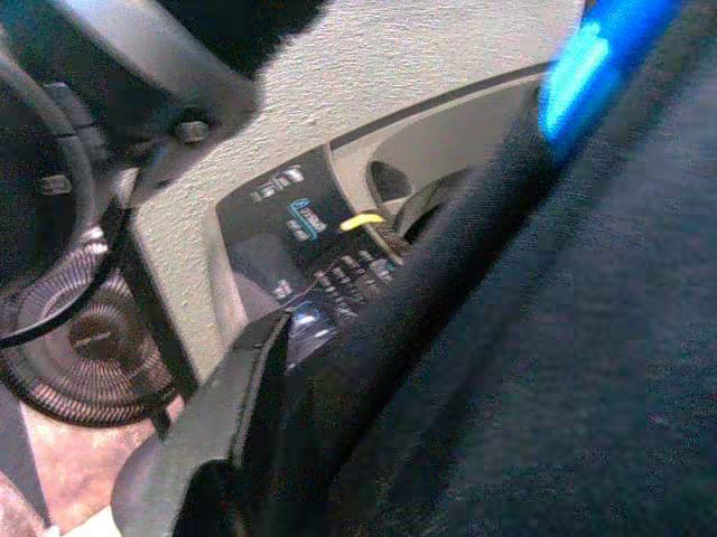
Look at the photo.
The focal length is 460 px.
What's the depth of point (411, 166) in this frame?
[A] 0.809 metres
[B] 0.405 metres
B

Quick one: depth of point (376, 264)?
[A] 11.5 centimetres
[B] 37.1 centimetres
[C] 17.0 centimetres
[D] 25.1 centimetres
D

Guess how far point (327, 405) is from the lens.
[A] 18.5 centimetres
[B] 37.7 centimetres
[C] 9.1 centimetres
C

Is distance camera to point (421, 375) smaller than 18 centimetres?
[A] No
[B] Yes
B

